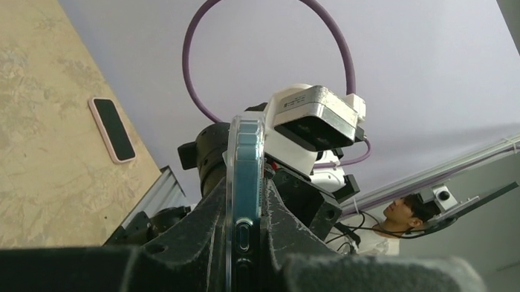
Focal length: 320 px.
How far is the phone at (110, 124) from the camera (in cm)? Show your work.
Actual span: about 15.2 cm
Edge pixels: (98, 97), (126, 161)
Span in the image = sqrt((126 - 98)^2 + (161 - 97)^2) = 70 px
Distance from the camera = focal length * actual span / span in the image = 320 * 15.2 / 70 = 69.5 cm
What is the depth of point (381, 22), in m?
0.737
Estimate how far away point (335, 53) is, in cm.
75.5
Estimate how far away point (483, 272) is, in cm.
272.7
